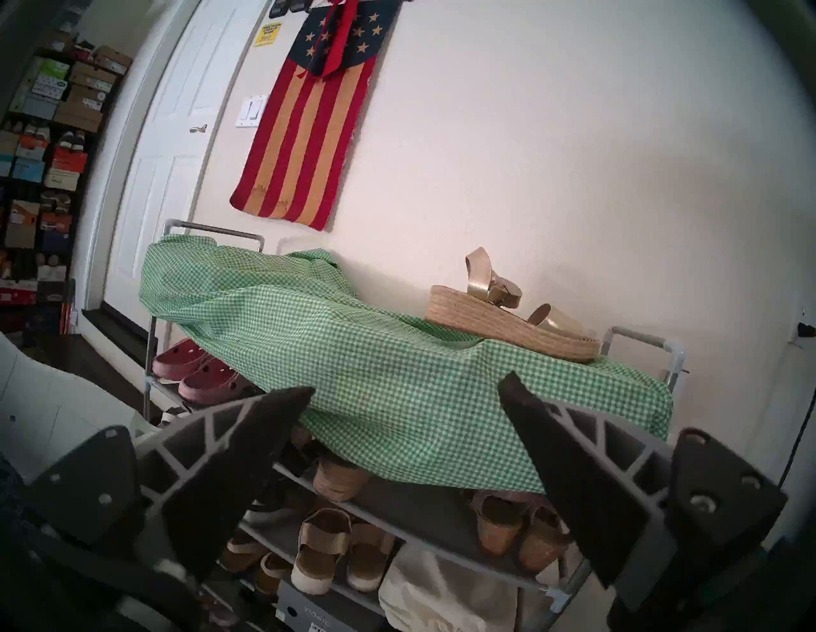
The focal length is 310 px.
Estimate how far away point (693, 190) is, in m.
0.511
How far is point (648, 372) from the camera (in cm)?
52.1
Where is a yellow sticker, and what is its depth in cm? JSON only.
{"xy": [267, 33], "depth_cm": 90.7}
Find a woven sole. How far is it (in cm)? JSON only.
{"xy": [457, 310], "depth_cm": 42.3}
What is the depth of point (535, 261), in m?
0.623
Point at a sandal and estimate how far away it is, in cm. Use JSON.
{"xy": [324, 536], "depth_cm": 48.2}
